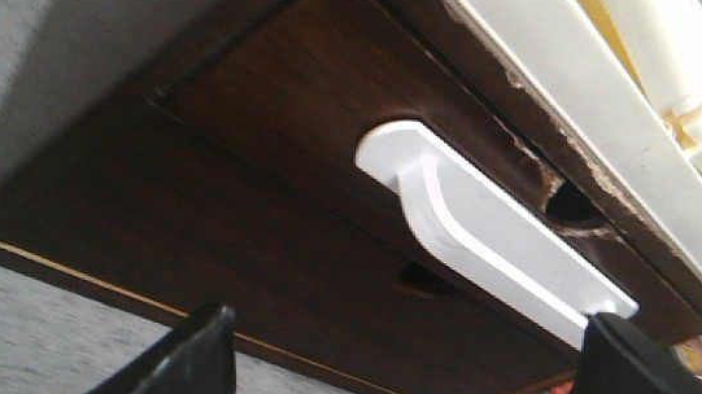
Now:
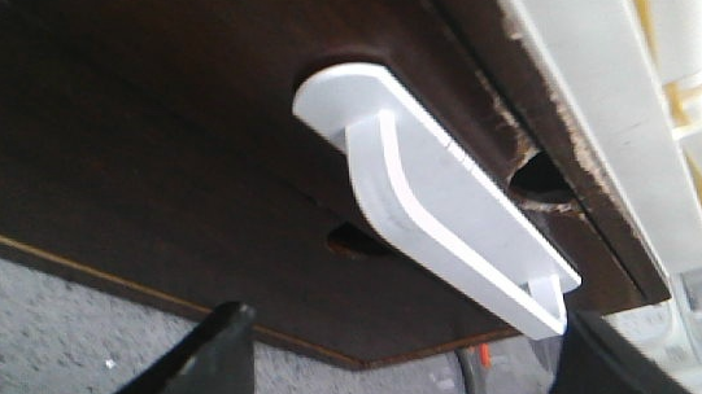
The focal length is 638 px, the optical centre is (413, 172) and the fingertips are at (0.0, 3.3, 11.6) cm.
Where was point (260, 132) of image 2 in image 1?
[333, 185]
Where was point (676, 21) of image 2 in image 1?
[653, 57]
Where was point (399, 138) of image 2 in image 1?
[440, 177]
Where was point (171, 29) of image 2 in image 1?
[265, 111]
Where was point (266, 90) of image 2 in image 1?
[334, 149]
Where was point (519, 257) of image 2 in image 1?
[570, 283]
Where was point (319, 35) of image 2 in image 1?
[370, 103]
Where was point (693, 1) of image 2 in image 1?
[663, 39]
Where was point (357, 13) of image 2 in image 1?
[396, 84]
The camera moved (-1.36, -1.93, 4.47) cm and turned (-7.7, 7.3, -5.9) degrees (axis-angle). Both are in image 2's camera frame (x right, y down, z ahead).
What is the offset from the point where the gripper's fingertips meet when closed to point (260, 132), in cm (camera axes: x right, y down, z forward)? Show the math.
Match in image 1: (333, 185)
Lens distortion: small
Without the rotation = (333, 185) rotated by (7.7, -7.3, 5.9) degrees = (251, 85)
Disparity in y = 85 - 132 = -47 px
Pixels from centre = 85 - 172 = -87 px
Depth = (focal length · move down - pixels from centre · move ahead) / disparity = (638 · (-1.93) - (-87) · 4.47) / (-47) = (-1231.34 - (-388.89)) / (-47) = -842.45 / (-47) = 17.9 cm
Right of the camera = (x - centre x) · depth / focal length = (260 - 413) · 17.9 / 638 = -4.3 cm
Down from the camera = (y - centre y) · depth / focal length = (132 - 172) · 17.9 / 638 = -1.1 cm
Offset = (right, down, depth) - fingertips = (-4.3, -1.1, 17.9) - (0.0, 3.3, 11.6) = (-4.3, -4.4, 6.3) cm
Between the fingers? no
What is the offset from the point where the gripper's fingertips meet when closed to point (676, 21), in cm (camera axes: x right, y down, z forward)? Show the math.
Match in image 1: (653, 57)
Lens distortion: small
Without the rotation = (653, 57) rotated by (7.7, -7.3, 5.9) degrees = (584, -6)
Disparity in x = 584 - 676 = -92 px
Pixels from centre = 584 - 413 = 171 px
Depth = (focal length · move right - pixels from centre · move ahead) / disparity = (638 · (-1.36) - 171 · 4.47) / (-92) = (-867.68 - 764.37) / (-92) = -1632.05 / (-92) = 17.7 cm
Right of the camera = (x - centre x) · depth / focal length = (676 - 413) · 17.7 / 638 = 7.3 cm
Down from the camera = (y - centre y) · depth / focal length = (21 - 172) · 17.7 / 638 = -4.2 cm
Offset = (right, down, depth) - fingertips = (7.3, -4.2, 17.7) - (0.0, 3.3, 11.6) = (7.3, -7.5, 6.1) cm
Between the fingers? no
